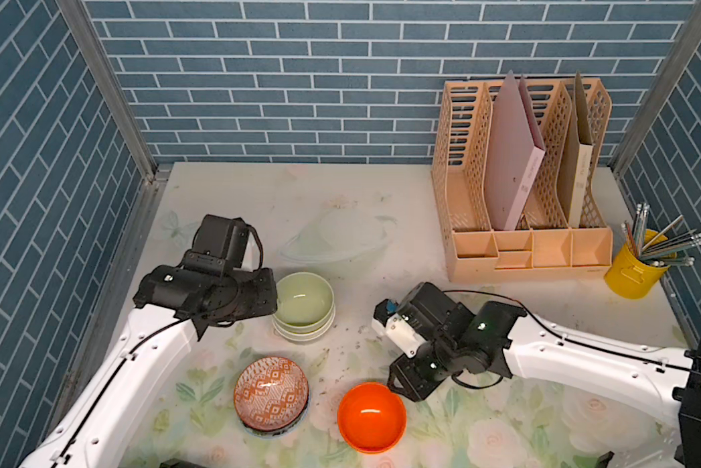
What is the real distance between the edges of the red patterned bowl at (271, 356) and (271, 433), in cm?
12.0
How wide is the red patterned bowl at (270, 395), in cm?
12.5
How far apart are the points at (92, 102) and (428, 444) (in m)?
0.937
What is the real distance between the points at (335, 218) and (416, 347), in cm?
46.6
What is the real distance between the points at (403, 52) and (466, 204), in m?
0.380
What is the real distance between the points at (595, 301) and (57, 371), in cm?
104.8
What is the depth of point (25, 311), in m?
0.821
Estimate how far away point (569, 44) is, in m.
1.013
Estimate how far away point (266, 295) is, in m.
0.704
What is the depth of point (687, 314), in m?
1.030
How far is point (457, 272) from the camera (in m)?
0.989
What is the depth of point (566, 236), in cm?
101.0
